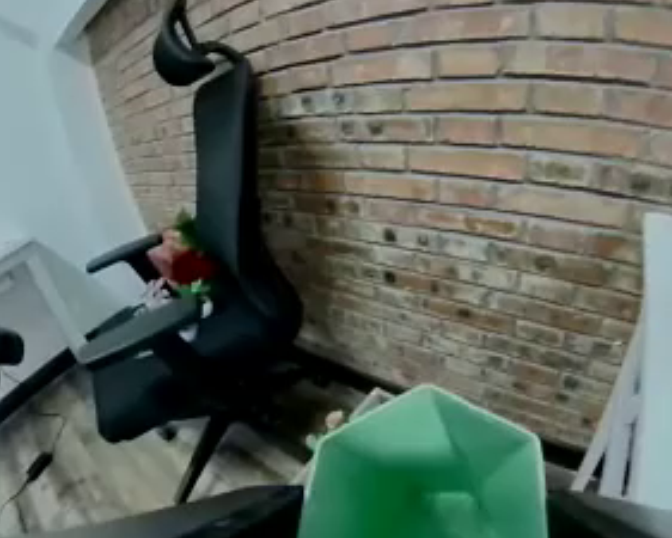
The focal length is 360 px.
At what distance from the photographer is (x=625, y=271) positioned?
510 millimetres

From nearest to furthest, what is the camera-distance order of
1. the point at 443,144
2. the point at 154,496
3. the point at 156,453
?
1. the point at 443,144
2. the point at 154,496
3. the point at 156,453

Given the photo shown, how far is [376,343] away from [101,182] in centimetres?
156.1

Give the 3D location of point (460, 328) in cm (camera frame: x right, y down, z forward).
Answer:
(29.2, 14.1, 82.2)

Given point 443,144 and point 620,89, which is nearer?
point 620,89

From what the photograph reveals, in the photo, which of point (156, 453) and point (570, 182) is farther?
point (156, 453)

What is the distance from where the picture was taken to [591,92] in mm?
444

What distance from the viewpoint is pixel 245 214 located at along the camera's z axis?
0.772 meters

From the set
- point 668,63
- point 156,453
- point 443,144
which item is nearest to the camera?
point 668,63

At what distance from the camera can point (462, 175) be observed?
2.149 ft

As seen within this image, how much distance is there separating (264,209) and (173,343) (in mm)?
524

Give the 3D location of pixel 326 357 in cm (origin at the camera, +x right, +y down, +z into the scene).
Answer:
(-4.0, 31.1, 128.1)

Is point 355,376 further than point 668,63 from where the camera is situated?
Yes

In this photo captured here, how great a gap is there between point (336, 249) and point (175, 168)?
2.541 ft

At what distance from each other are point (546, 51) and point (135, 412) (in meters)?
1.014

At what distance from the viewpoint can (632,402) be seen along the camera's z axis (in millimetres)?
378

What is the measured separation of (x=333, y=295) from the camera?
3.547 feet

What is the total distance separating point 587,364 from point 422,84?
0.658m

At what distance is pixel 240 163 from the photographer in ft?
2.341

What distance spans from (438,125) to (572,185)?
10.43 inches

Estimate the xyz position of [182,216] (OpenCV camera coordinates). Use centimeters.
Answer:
(-52.1, -18.2, 125.8)

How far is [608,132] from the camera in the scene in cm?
45.0

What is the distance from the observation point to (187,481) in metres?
0.931
